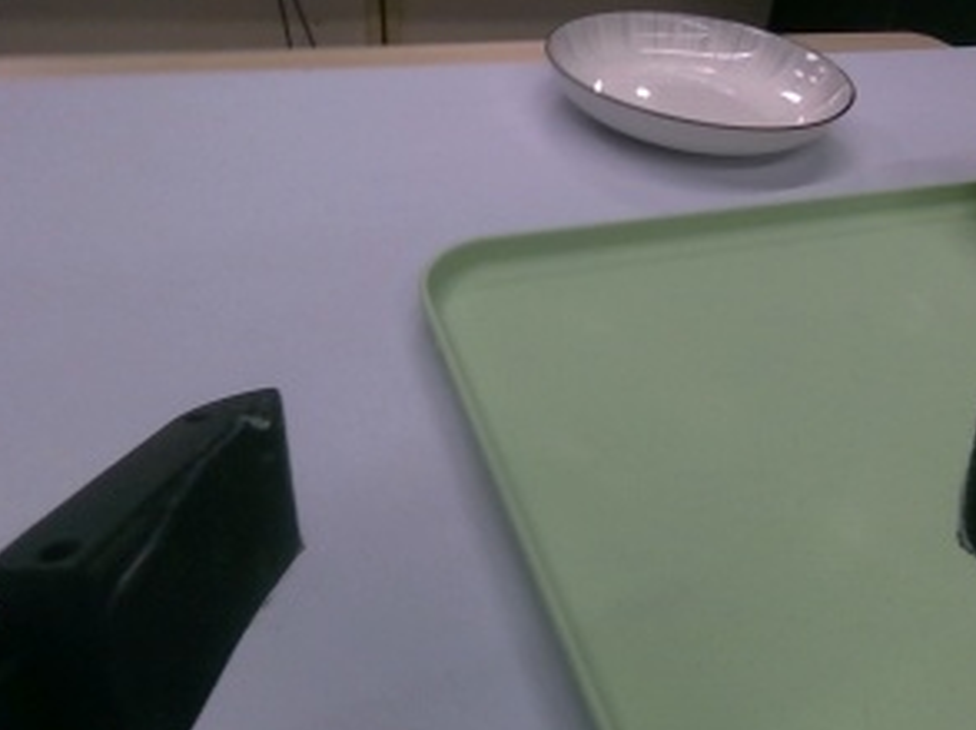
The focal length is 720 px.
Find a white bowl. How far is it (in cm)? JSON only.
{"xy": [692, 81], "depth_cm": 46.6}
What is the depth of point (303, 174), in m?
0.341
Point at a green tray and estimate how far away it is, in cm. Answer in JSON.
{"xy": [722, 366], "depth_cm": 26.3}
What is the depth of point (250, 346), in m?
0.250
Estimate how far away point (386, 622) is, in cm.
18.1
